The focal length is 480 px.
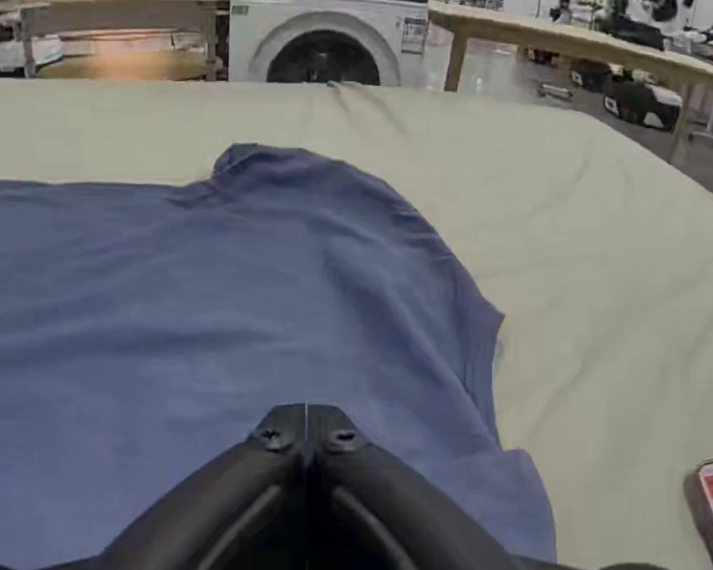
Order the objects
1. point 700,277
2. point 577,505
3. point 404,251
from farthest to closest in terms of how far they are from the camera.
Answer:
point 700,277
point 404,251
point 577,505

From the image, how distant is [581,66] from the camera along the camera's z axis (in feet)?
14.826

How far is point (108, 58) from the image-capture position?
5.744ft

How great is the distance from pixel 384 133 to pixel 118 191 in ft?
1.339

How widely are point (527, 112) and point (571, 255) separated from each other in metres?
0.614

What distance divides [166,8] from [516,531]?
1563 mm

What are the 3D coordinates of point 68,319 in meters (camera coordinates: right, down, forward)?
(-0.195, 0.030, 0.287)

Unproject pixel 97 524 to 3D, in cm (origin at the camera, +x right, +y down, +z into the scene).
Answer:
(-12.0, 12.2, 19.2)

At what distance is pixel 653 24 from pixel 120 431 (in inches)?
184.02

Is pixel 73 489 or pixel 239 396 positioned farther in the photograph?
pixel 239 396

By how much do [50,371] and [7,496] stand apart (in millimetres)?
89

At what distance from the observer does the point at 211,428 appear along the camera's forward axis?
249mm

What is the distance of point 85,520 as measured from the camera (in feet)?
0.627

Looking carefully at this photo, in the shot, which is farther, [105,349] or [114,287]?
[114,287]

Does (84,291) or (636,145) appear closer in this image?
(84,291)

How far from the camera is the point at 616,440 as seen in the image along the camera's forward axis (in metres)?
0.277

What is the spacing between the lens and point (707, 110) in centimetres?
357.0

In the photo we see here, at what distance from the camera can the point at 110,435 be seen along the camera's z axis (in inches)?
9.12

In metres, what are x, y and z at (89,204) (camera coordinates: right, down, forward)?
(-0.255, -0.071, 0.402)

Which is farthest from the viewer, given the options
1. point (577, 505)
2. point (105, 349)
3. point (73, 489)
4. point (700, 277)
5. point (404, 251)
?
point (700, 277)

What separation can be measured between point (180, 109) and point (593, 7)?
22.095ft

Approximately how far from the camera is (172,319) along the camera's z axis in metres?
0.305

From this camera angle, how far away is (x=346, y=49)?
1.289m
